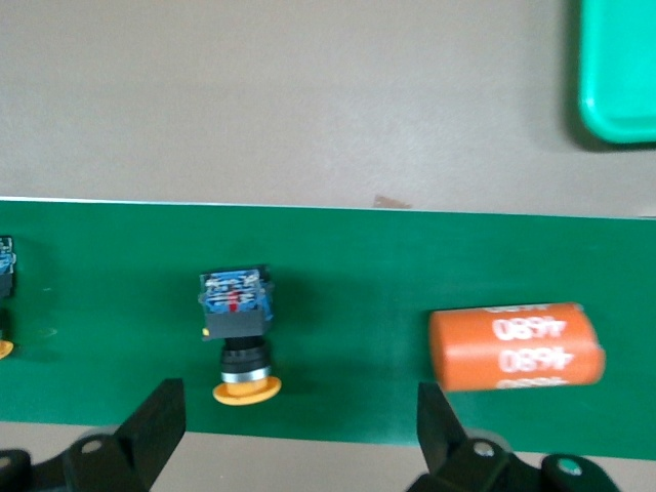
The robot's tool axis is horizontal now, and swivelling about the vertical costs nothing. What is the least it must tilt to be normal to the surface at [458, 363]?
Approximately 89°
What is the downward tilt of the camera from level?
Approximately 84°
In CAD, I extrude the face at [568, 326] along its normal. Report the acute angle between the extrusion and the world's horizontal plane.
Approximately 48°
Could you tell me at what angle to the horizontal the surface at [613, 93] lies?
Approximately 0°
